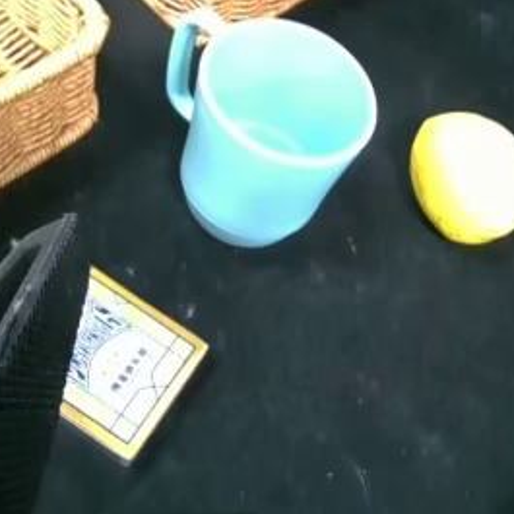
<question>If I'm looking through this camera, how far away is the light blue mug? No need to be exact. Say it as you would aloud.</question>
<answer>Thirteen inches.</answer>
